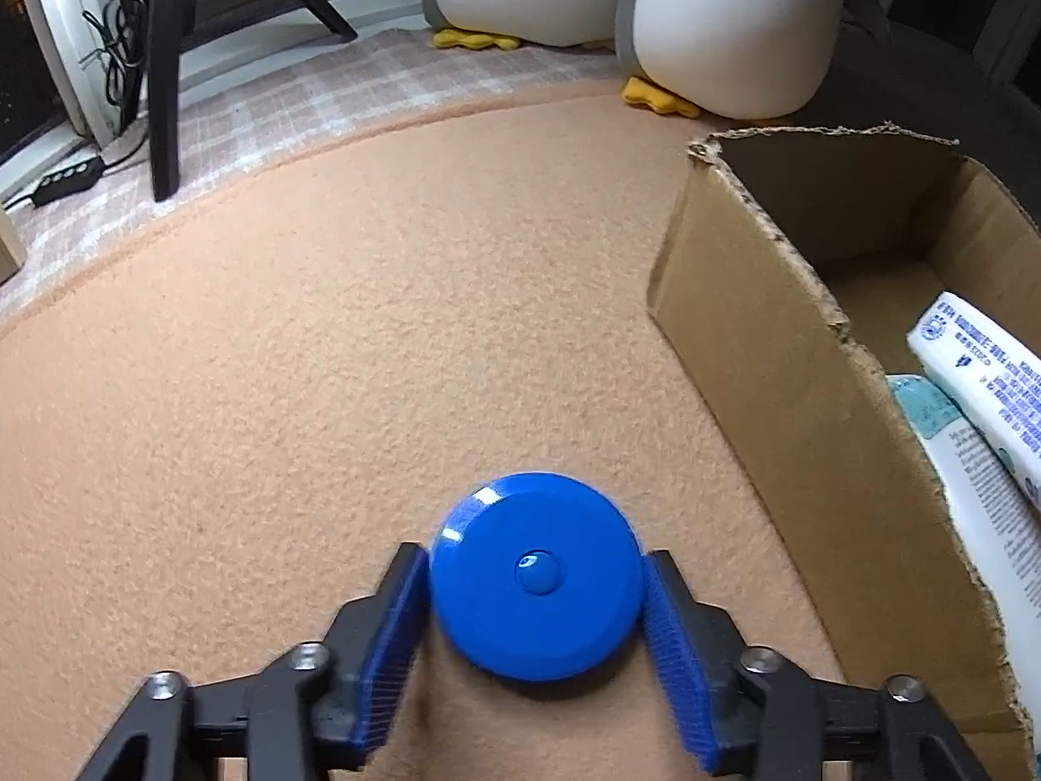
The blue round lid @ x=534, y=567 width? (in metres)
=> 0.049 metres
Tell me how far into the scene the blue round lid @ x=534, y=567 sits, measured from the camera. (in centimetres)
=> 11.3 centimetres
